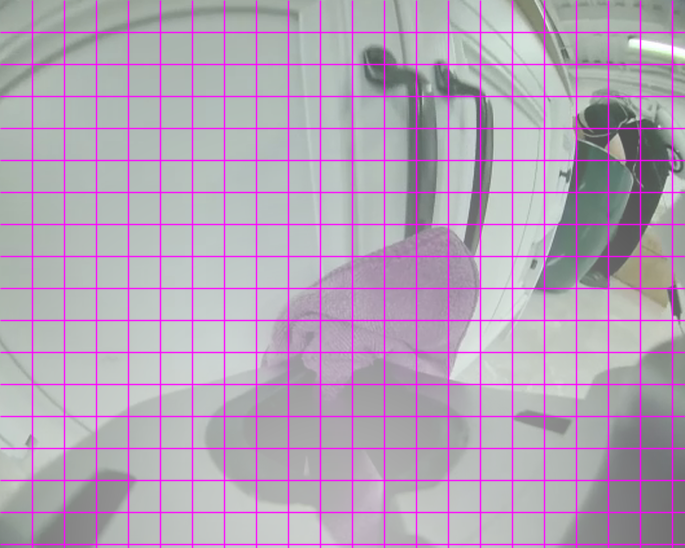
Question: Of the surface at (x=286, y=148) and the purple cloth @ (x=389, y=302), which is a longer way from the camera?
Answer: the purple cloth @ (x=389, y=302)

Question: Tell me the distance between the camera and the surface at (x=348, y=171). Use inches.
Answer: 2.6 inches

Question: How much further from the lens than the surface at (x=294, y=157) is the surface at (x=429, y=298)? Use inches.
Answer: 1.5 inches

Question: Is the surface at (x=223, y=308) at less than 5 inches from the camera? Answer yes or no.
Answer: yes

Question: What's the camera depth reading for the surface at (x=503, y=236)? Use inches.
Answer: 6.8 inches

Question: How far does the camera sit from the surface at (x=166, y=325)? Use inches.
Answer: 2.4 inches

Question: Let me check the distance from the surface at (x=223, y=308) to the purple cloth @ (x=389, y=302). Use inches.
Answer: 2.9 inches

